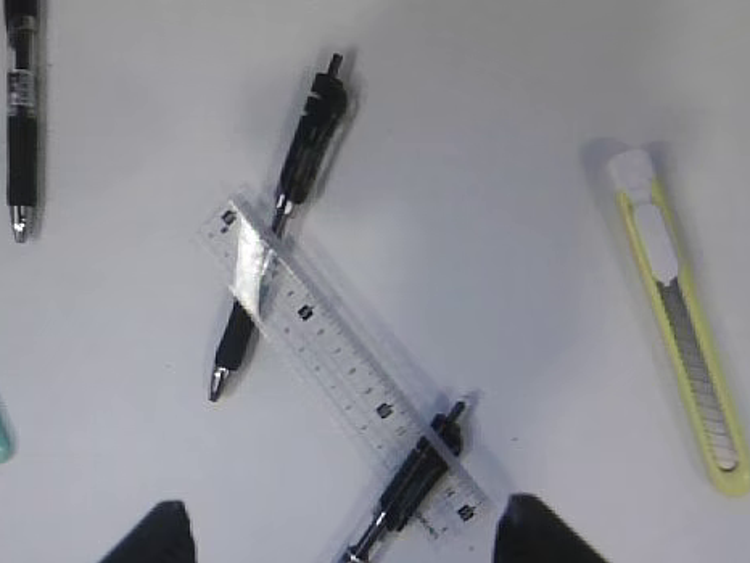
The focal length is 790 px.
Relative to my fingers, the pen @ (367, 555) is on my right.
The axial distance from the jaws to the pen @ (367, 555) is 15 centimeters.
